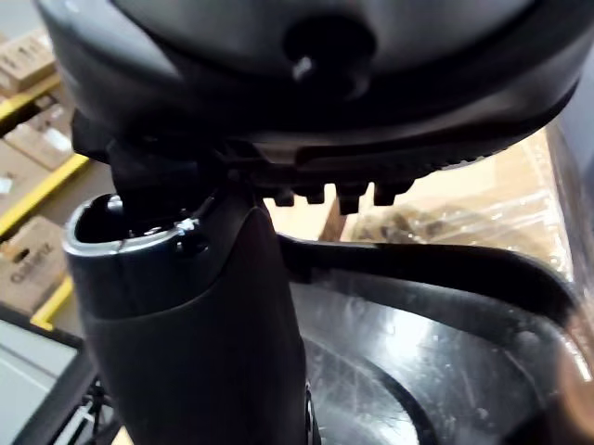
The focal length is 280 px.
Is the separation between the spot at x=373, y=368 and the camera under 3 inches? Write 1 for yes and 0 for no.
0
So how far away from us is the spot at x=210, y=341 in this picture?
roughly 2.2 inches
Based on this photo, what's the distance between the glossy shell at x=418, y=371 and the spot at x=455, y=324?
roughly 1.4 inches
